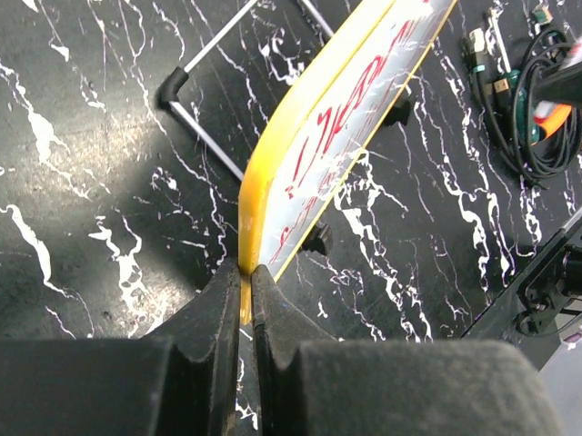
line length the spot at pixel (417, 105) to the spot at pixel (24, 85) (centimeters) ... 34.0
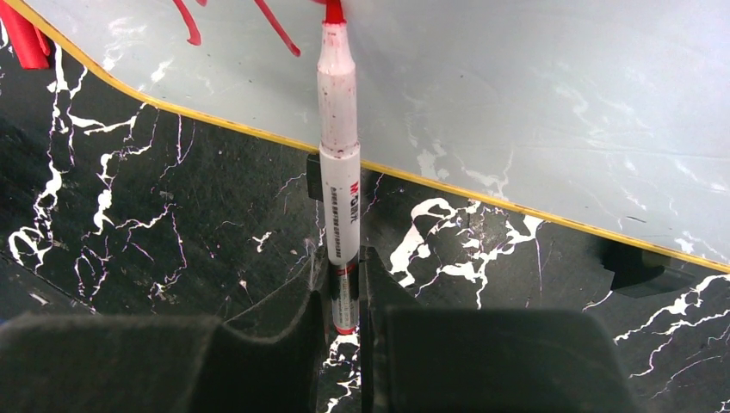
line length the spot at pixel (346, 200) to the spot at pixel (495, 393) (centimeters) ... 7.3
